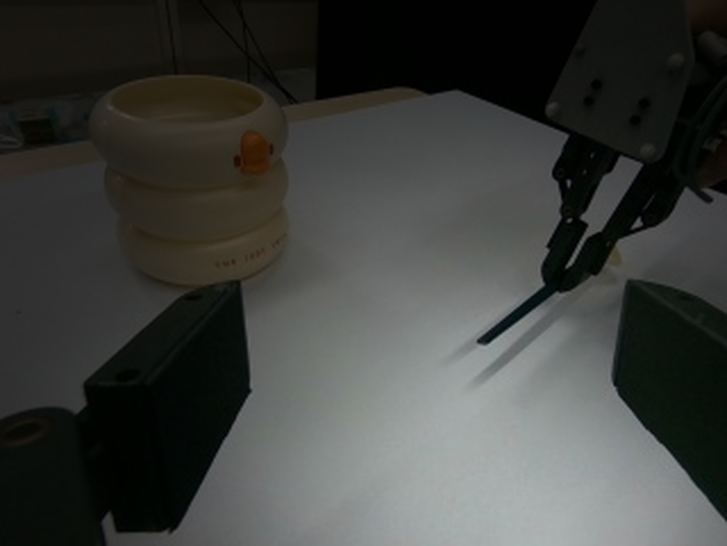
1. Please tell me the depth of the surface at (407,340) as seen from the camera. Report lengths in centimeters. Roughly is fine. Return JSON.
{"value_cm": 28}
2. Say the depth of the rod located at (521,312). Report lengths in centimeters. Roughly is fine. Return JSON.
{"value_cm": 29}
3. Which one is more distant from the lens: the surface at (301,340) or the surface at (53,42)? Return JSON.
{"value": "surface at (53,42)"}
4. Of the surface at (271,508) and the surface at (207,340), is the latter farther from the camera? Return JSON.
{"value": false}
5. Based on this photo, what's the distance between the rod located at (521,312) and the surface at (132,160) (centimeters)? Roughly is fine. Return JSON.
{"value_cm": 23}
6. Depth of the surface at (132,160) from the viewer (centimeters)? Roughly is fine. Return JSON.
{"value_cm": 25}
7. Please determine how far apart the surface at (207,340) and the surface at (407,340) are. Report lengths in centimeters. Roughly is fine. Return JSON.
{"value_cm": 20}
